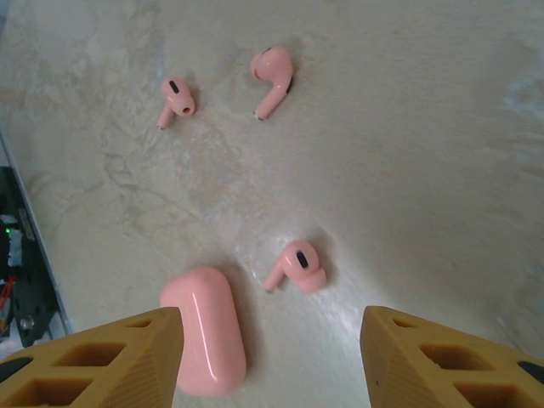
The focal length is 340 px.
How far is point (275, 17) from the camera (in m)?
0.160
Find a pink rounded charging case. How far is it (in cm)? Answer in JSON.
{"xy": [212, 365], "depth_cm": 15.1}
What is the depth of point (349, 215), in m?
0.134
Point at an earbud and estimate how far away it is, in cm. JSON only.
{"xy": [270, 65], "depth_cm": 14.6}
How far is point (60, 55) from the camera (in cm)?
31.3
